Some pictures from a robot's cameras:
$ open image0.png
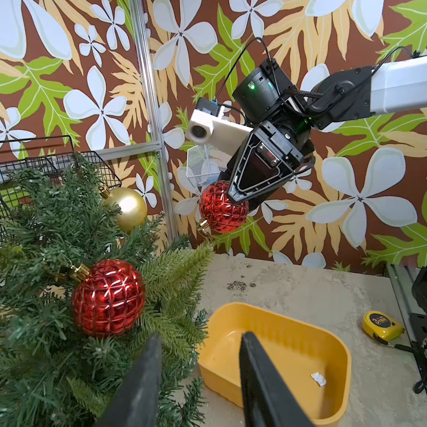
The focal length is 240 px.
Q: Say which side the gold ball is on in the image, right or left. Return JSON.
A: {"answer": "left"}
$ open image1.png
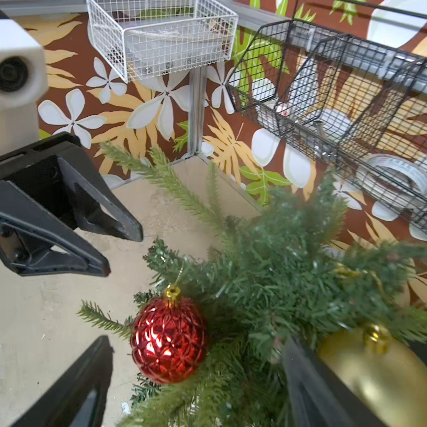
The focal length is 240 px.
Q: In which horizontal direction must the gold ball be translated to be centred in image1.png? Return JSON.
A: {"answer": "left"}
